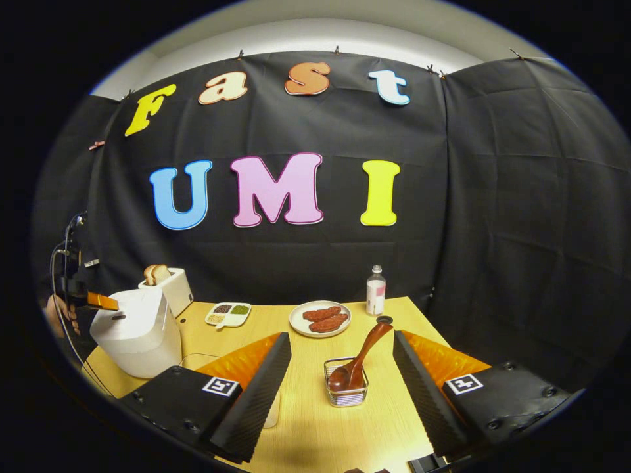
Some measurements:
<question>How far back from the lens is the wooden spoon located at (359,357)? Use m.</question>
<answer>0.31 meters</answer>
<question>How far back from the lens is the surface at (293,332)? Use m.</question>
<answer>0.57 meters</answer>
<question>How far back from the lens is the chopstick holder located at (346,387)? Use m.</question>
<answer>0.27 meters</answer>
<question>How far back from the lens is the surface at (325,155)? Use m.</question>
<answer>0.77 meters</answer>
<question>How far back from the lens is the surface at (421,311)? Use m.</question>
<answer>0.92 meters</answer>
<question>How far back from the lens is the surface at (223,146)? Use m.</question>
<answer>0.72 meters</answer>
